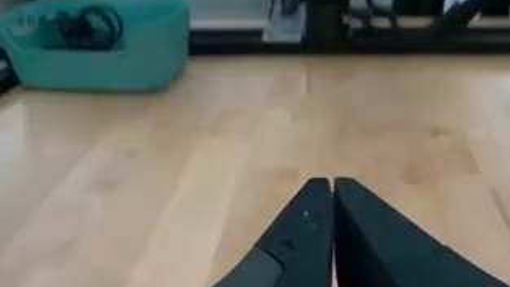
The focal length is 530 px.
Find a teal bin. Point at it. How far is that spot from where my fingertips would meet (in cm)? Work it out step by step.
Where the fingertips would meet: at (327, 209), depth ≈ 11.0 cm
Teal bin: at (140, 66), depth ≈ 57.0 cm
Forward = object depth - fingertip depth = 57.0 - 11.0 = 46.0 cm
Right of the fingertips ≈ -15.8 cm
Down from the fingertips ≈ -7.4 cm
Distance = √(forward² + right² + down²) = √(46.0² + (-15.8)² + (-7.4)²) = 49.2 cm
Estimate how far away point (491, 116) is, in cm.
49.2
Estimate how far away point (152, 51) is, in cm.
56.8
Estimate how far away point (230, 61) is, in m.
0.66
